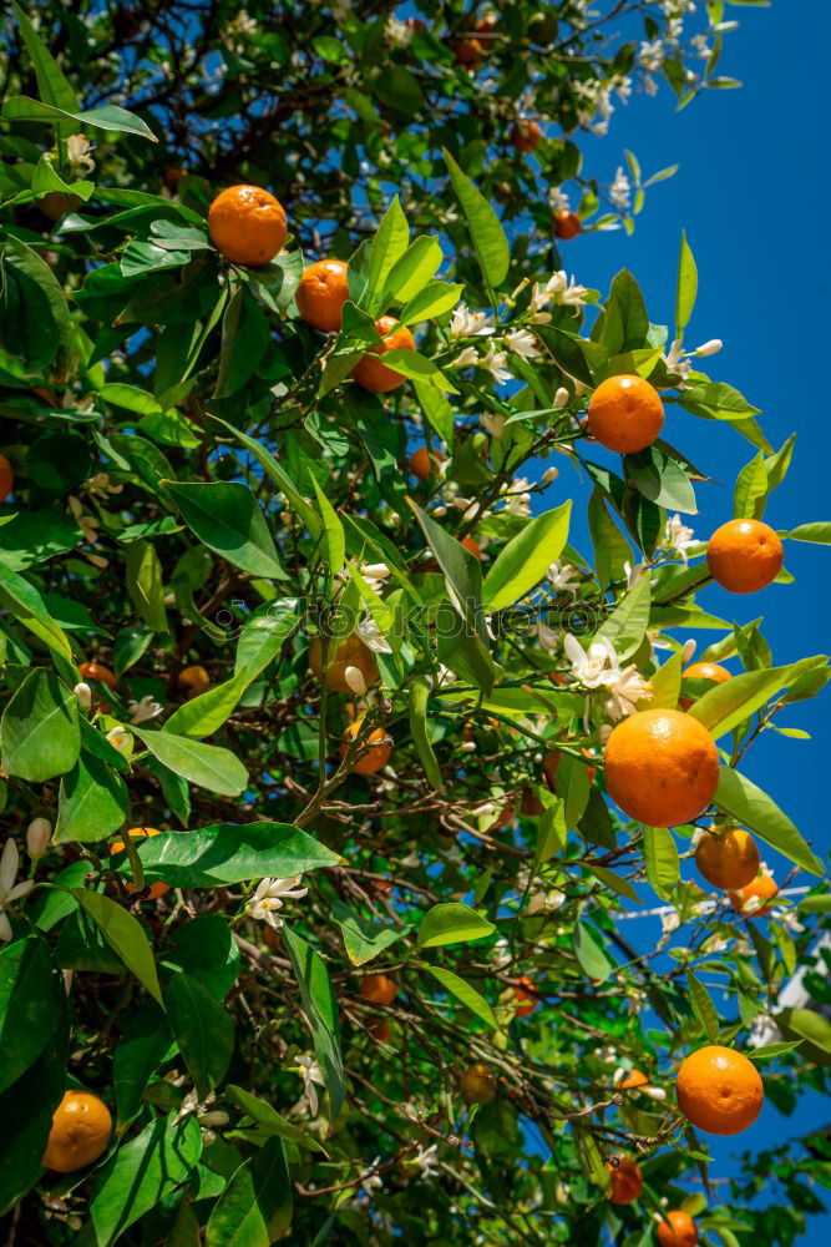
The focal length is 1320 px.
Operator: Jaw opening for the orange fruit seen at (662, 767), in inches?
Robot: ~2.6 inches
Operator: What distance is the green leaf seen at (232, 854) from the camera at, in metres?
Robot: ~0.708 metres
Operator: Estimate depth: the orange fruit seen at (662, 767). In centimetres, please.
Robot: ~70.8 centimetres
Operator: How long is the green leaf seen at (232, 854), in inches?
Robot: ~4.5 inches
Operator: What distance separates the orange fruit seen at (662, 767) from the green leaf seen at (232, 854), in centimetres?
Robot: ~23.5 centimetres
